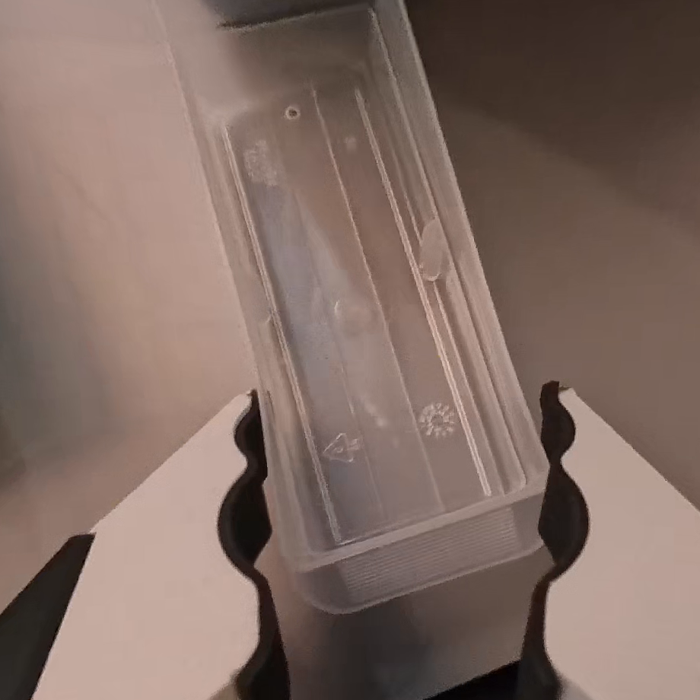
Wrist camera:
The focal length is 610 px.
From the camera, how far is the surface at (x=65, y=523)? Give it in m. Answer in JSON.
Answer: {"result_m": 0.166}
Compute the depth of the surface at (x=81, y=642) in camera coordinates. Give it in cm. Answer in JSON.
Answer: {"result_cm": 7.2}
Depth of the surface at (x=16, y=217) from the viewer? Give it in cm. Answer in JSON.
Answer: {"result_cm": 19.7}
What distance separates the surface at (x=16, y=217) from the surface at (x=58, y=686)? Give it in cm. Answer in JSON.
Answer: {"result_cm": 16.2}
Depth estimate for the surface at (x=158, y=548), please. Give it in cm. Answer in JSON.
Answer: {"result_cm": 8.7}
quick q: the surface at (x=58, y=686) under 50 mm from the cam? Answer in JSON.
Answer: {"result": false}
